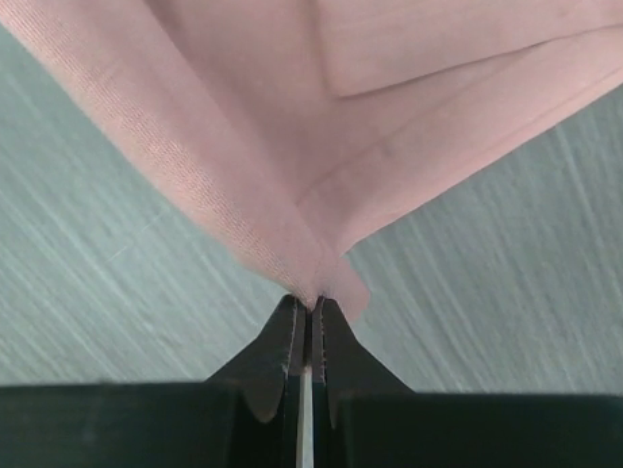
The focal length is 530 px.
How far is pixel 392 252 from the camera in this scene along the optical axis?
231 millimetres

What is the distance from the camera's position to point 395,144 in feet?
0.70

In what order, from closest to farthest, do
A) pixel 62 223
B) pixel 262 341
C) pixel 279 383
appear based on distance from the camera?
pixel 279 383, pixel 262 341, pixel 62 223

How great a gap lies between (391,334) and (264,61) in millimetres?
133

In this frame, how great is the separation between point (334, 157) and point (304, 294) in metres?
0.08

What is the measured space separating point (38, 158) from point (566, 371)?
0.26 meters

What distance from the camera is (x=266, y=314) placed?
0.775 feet

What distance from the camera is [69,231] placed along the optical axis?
21.3cm

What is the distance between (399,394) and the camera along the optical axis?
35mm

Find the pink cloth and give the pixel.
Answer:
(291,236)

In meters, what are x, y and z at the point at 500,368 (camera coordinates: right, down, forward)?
(0.095, 0.067, 0.262)

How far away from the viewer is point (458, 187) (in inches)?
8.78

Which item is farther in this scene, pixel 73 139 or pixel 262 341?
pixel 73 139

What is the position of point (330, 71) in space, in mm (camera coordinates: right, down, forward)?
(7, -61, 200)

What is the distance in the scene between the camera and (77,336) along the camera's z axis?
23.1cm

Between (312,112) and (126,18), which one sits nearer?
(126,18)

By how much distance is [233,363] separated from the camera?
9.5 cm

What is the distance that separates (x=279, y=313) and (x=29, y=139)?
0.435 ft
